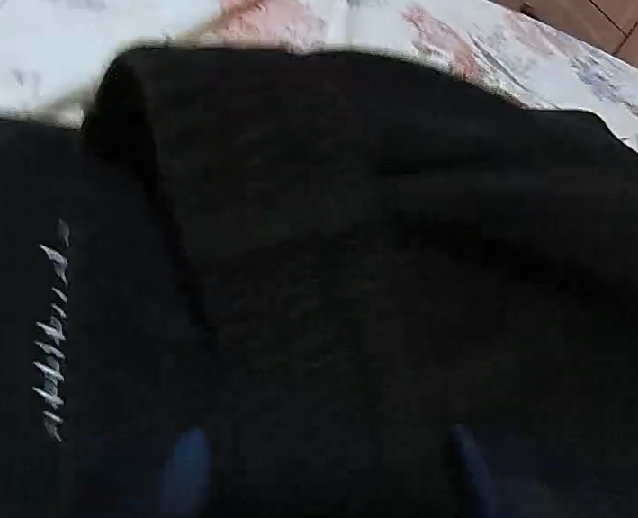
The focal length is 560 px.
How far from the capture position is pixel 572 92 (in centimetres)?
44.2

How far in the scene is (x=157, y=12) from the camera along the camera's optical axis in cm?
30.0

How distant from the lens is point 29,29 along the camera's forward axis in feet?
0.852

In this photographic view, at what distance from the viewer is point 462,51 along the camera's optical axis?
40.0 cm

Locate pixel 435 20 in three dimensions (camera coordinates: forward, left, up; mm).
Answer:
(423, -93, 197)

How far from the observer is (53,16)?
0.273m

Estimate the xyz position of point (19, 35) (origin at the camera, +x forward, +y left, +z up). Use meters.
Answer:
(0.254, 0.162, 0.124)

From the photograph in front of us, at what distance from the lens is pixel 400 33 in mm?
379

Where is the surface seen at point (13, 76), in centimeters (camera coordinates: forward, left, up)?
(23.3, 14.8, 9.1)

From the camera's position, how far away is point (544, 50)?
0.479 metres

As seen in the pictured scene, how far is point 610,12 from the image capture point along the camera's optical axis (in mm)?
763

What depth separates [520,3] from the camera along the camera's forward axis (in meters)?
0.976
